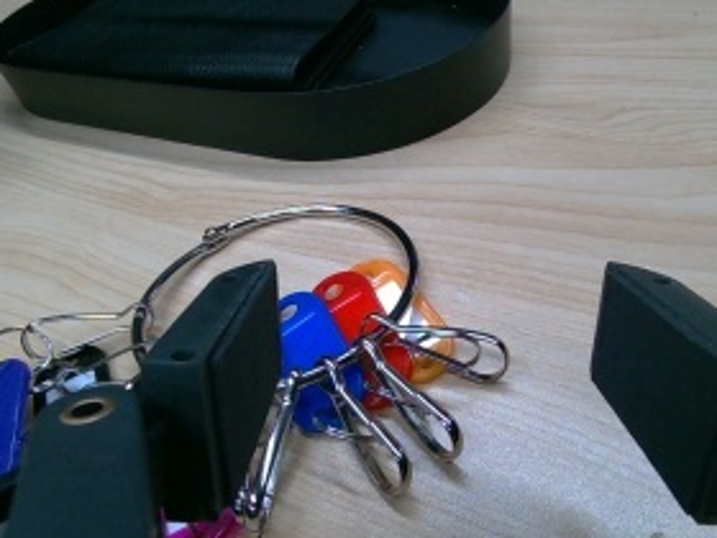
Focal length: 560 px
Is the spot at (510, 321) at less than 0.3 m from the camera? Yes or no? yes
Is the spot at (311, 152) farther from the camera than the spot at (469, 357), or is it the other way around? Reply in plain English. the spot at (311, 152)
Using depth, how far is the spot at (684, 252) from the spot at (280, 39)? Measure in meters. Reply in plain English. 0.199 m
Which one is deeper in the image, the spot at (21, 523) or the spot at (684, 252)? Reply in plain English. The spot at (684, 252) is further.
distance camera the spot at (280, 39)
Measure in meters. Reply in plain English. Estimated at 0.266 m.
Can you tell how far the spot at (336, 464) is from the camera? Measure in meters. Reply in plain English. 0.135 m, roughly.
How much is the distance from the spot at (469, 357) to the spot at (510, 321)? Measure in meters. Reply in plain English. approx 0.017 m
